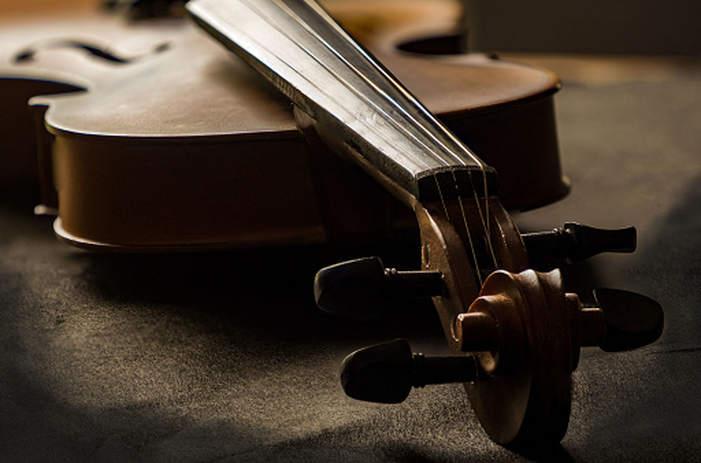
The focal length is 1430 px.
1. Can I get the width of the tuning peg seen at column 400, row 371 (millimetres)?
20 mm.
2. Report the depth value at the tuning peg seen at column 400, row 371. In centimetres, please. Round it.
48 cm.
